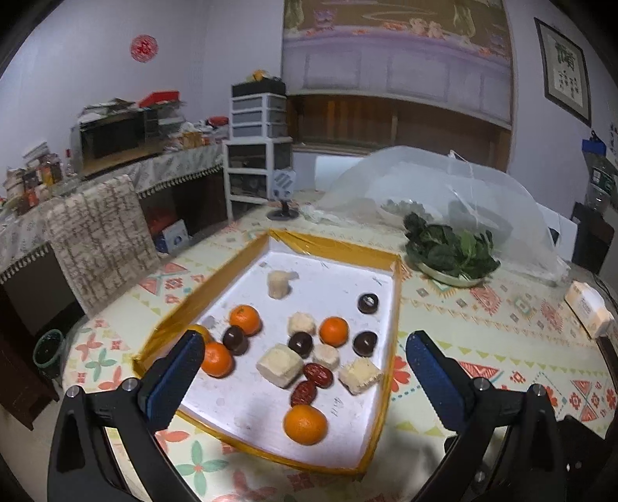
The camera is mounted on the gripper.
[request] What is the distance between the camera and the spot at pixel (415, 108) (inches)? Number only.
[reply] 48.5
[request] Give the depth of the spot at pixel (438, 448) relative to the camera. I need it in inches. Number only.
[reply] 5.4
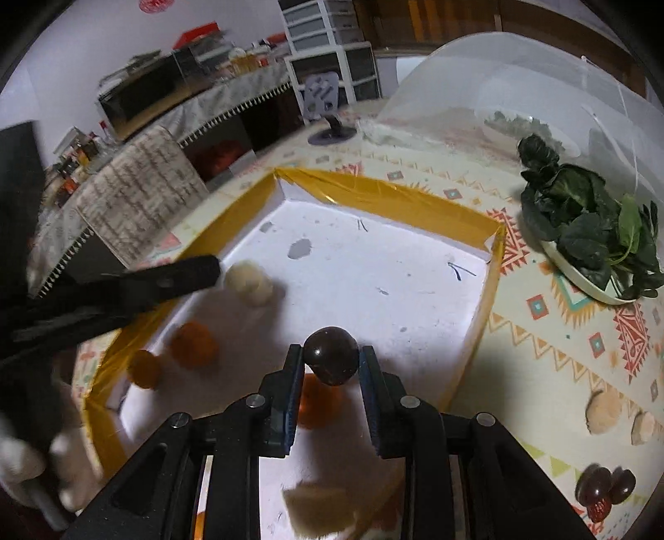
[request] What is the distance between the camera and the spot at pixel (178, 110) (inches)? Number only.
[reply] 30.7
[request] Give the depth of the spot at pixel (507, 236) relative to the camera. I need it in inches. Number only.
[reply] 7.4
